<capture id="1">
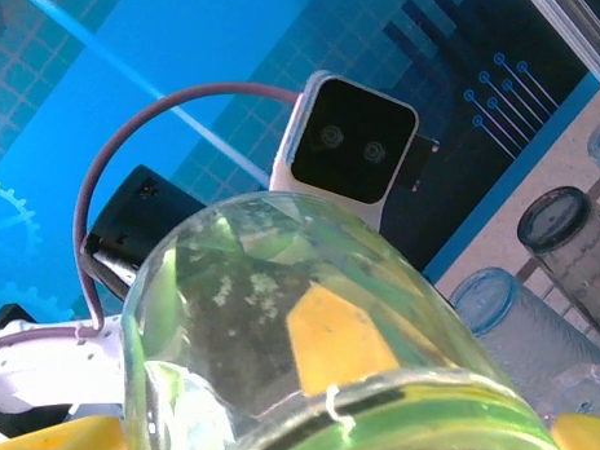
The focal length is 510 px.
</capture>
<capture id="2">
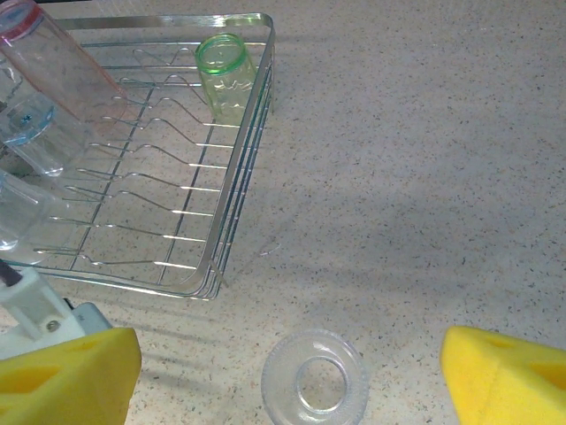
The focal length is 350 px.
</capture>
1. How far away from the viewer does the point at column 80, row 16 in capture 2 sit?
about 63.9 cm
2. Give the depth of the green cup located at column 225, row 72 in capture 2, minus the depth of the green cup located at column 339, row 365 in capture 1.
28.8 cm
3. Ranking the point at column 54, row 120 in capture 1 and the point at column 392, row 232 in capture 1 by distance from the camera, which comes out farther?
the point at column 392, row 232 in capture 1
